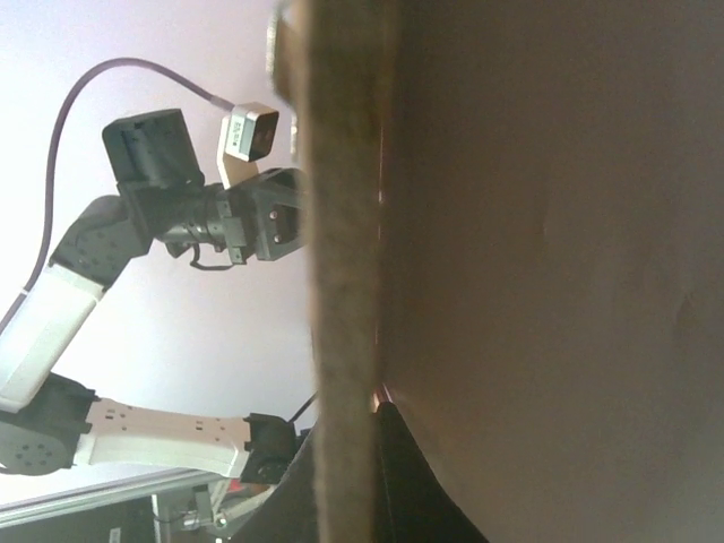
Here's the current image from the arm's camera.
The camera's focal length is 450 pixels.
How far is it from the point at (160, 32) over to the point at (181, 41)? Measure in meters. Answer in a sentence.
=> The estimated distance from the point at (181, 41) to the point at (160, 32) is 0.033 m.
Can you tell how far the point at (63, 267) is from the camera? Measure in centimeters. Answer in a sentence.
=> In this image, the depth of the point at (63, 267) is roughly 41.7 cm.
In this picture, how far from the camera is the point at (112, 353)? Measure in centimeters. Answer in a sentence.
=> The camera sees the point at (112, 353) at a depth of 83.0 cm.
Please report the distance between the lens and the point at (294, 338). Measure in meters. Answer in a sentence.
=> The camera is separated from the point at (294, 338) by 0.921 m.
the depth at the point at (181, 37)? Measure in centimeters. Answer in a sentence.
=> The point at (181, 37) is at a depth of 70.7 cm.
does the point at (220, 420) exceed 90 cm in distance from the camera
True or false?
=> False
